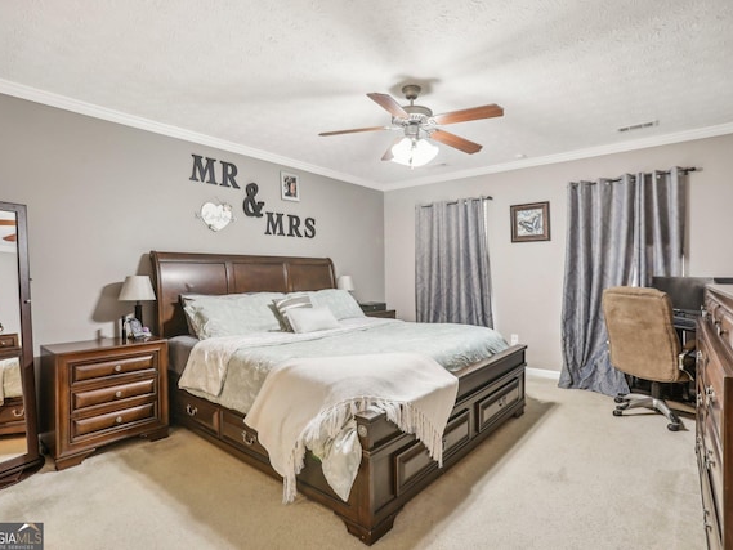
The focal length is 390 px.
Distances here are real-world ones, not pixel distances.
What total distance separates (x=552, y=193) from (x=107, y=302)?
4.57 m

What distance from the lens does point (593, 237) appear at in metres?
4.15

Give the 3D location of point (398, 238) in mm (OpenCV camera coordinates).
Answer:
(484, -536, 5812)

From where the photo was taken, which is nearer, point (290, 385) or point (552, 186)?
point (290, 385)

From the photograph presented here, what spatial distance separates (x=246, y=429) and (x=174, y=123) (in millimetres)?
2670

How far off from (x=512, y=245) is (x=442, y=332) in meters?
2.14

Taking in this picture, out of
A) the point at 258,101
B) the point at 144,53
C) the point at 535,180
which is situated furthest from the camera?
the point at 535,180

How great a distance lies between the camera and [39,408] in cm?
285

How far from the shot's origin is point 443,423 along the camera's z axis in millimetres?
2184

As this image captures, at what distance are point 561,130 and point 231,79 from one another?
9.54 ft

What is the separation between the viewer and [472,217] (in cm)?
498

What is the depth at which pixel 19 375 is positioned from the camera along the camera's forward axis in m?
2.58

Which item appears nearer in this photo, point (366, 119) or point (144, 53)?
point (144, 53)

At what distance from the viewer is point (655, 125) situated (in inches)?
137

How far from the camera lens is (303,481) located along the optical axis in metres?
2.16

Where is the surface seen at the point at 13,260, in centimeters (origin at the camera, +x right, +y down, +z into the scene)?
(-226, -9, 256)

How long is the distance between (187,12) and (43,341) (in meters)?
2.50

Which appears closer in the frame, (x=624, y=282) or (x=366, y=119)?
(x=366, y=119)

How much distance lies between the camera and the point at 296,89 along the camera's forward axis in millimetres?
2789

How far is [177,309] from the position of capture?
3.51m

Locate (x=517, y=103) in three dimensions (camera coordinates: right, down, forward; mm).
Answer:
(1187, -1346, 3054)

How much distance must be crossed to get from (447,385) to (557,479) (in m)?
0.90

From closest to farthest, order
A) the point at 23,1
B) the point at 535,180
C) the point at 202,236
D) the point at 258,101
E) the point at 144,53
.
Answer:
the point at 23,1 → the point at 144,53 → the point at 258,101 → the point at 202,236 → the point at 535,180
